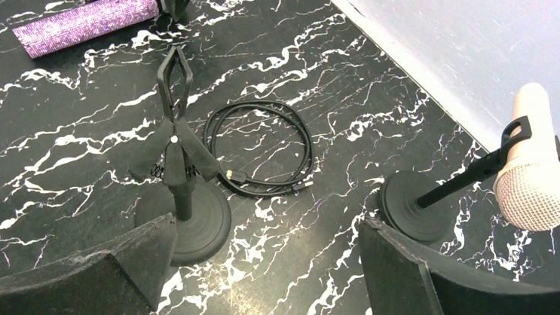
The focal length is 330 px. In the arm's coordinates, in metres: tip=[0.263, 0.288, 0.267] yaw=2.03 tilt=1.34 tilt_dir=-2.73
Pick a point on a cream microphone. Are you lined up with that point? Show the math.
Cream microphone: pixel (535, 184)
Where the gripper would land if it went straight down: (224, 296)
Offset right in the picture: about 0.193 m
Offset up in the picture: about 0.048 m
Picture right, in the arm's axes = (cos(yaw), sin(yaw)) = (cos(2.03), sin(2.03)) = (-0.443, 0.896)
Picture up, in the arm's axes = (-sin(yaw), cos(yaw)) = (-0.896, -0.443)
Move = offset right * picture right + offset up * picture up = 0.193 * (-0.443, 0.896) + 0.048 * (-0.896, -0.443) = (-0.129, 0.152) m
Goal = tip + move = (0.263, 0.288) + (-0.129, 0.152) = (0.134, 0.440) m
Length of the move = sqrt((-0.129)^2 + 0.152^2) = 0.199 m
Lined up (within 0.02 m)? 0.199 >= 0.02, so no
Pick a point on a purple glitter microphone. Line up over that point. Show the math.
Purple glitter microphone: pixel (73, 26)
Where the gripper would land if it went straight down: (224, 296)
Offset right in the picture: about -0.222 m
Offset up in the picture: about 0.324 m
Picture right, in the arm's axes = (cos(yaw), sin(yaw)) = (cos(2.03), sin(2.03)) = (-0.443, 0.896)
Picture up, in the arm's axes = (-sin(yaw), cos(yaw)) = (-0.896, -0.443)
Move = offset right * picture right + offset up * picture up = -0.222 * (-0.443, 0.896) + 0.324 * (-0.896, -0.443) = (-0.192, -0.342) m
Goal = tip + move = (0.263, 0.288) + (-0.192, -0.342) = (0.071, -0.054) m
Length of the move = sqrt((-0.192)^2 + (-0.342)^2) = 0.392 m
Lined up to begin with (within 0.02 m)? 0.392 >= 0.02, so no
